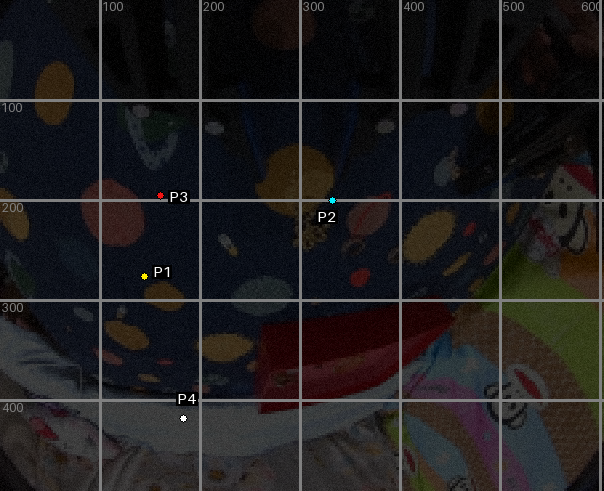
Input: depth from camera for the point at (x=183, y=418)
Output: 14.4 inches.
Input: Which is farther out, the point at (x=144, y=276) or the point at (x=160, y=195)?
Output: The point at (x=144, y=276).
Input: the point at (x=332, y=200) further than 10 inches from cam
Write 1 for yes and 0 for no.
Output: 0
